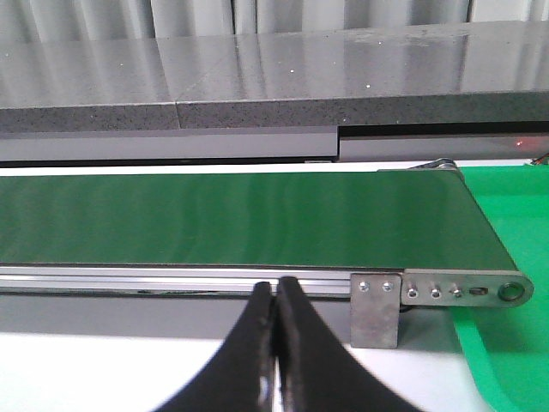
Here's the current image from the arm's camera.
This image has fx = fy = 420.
measured depth of the green tray at (505,360) (inches) ... 11.7
deeper of the spot at pixel (62,338) and the spot at pixel (146,125) ... spot at pixel (146,125)
the green tray at (505,360) / the spot at pixel (140,186) distance (inches) ... 13.3
proximity winner the spot at pixel (140,186) vs the spot at pixel (491,307) ... spot at pixel (491,307)
less depth (the spot at pixel (189,31) vs the spot at pixel (214,291)) ... spot at pixel (214,291)
depth to the spot at pixel (129,194) (inches) ... 15.9
